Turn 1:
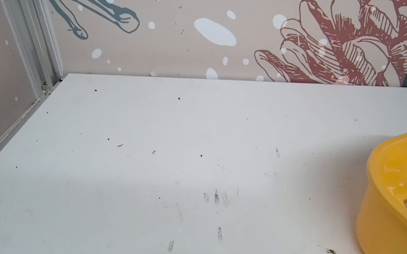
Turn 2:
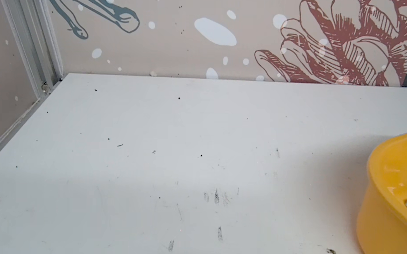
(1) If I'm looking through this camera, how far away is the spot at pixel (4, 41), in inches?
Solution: 16.2 inches
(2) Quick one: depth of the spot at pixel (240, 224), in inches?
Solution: 9.5 inches
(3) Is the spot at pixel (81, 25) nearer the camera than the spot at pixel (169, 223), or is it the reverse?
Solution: The spot at pixel (169, 223)
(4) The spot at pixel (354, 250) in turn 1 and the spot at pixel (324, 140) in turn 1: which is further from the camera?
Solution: The spot at pixel (324, 140) in turn 1
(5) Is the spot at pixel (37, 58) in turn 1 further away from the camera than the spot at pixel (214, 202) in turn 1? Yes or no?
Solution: Yes
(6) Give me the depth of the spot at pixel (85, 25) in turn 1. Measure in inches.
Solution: 18.1 inches
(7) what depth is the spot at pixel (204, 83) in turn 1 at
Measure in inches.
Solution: 16.9 inches
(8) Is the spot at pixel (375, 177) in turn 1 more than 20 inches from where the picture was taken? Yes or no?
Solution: No
